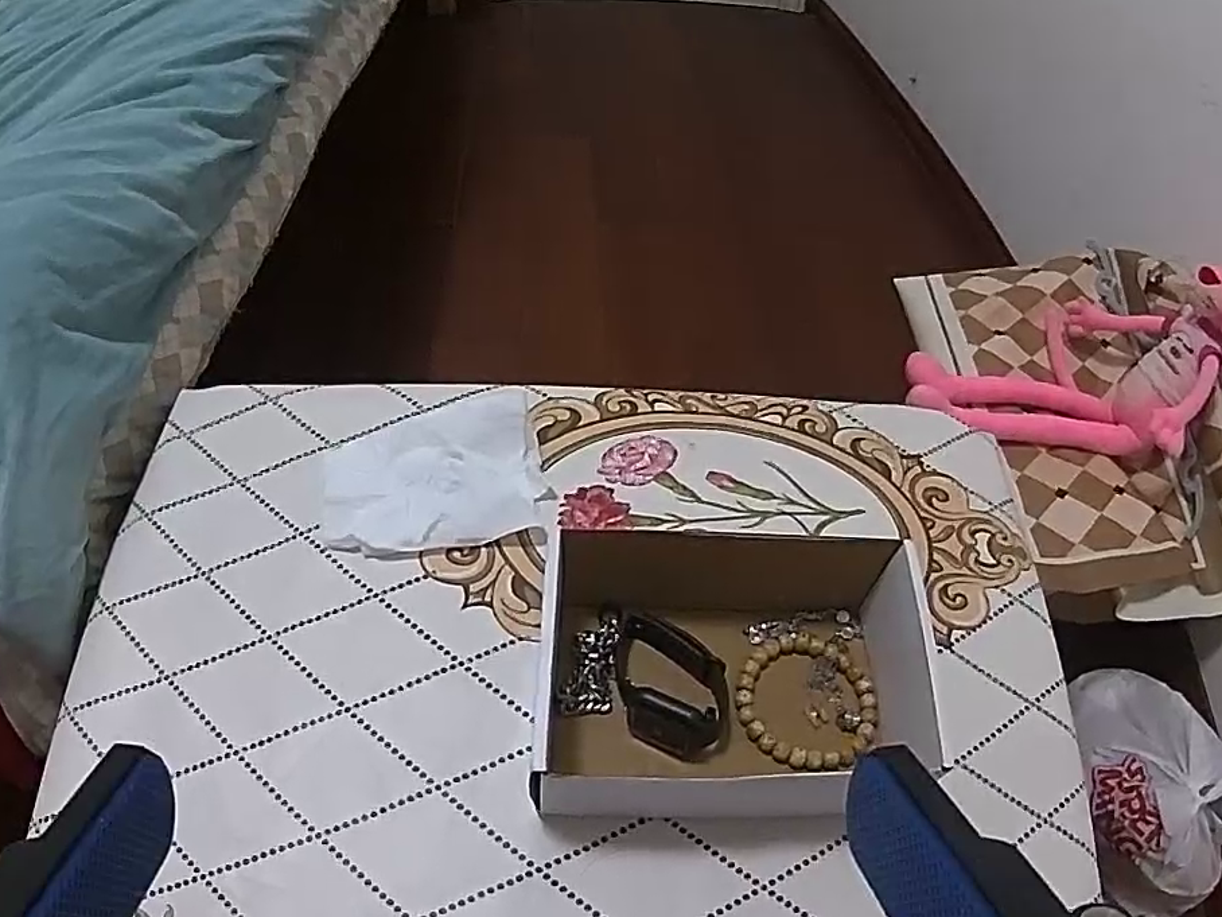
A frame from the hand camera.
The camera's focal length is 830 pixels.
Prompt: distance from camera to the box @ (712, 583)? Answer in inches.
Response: 15.9 in

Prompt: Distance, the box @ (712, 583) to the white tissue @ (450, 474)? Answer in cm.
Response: 16.3 cm

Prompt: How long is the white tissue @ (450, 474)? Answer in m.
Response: 0.125 m

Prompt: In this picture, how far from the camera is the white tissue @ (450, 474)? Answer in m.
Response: 0.474 m

